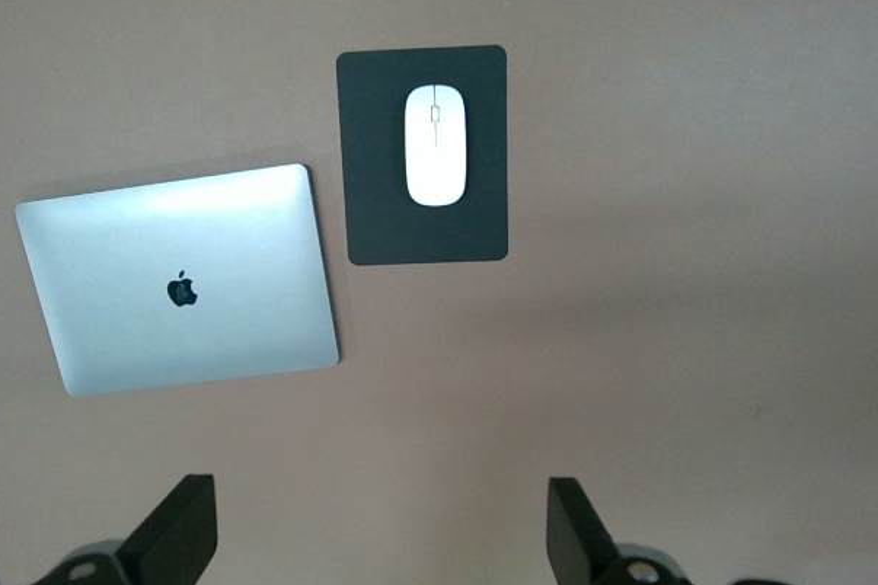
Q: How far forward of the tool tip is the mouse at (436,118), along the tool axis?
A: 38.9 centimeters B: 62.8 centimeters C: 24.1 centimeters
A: A
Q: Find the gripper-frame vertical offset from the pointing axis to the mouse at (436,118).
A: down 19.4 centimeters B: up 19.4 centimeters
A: B
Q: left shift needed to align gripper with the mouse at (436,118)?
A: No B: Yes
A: A
